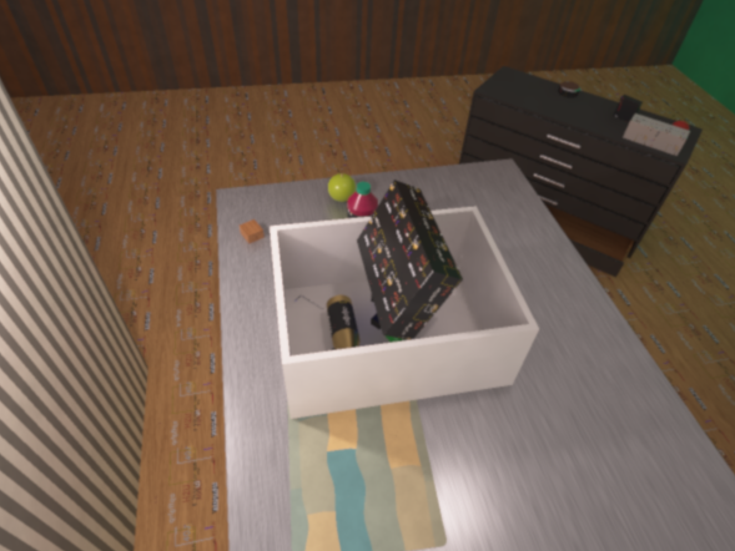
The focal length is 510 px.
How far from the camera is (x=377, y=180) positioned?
1319 millimetres

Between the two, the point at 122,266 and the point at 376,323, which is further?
the point at 122,266

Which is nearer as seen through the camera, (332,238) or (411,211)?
(411,211)

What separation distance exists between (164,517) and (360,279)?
0.944 metres

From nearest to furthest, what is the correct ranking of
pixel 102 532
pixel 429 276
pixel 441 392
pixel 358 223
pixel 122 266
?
pixel 429 276
pixel 441 392
pixel 358 223
pixel 102 532
pixel 122 266

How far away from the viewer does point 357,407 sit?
0.875 metres

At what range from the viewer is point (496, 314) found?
0.931m

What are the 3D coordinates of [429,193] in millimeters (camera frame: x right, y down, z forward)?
(158, -207, 1289)

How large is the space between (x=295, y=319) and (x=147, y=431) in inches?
35.75

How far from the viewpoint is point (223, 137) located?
2.718m

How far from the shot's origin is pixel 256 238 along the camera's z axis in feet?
3.756

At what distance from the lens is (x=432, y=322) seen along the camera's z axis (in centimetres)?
100.9

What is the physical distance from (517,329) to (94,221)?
2066mm

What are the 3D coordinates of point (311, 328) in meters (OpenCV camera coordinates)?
(-0.109, 0.103, 0.987)

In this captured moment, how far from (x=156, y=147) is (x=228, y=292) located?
75.44 inches

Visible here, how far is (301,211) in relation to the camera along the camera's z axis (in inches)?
48.21

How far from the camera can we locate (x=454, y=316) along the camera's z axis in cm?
102.2
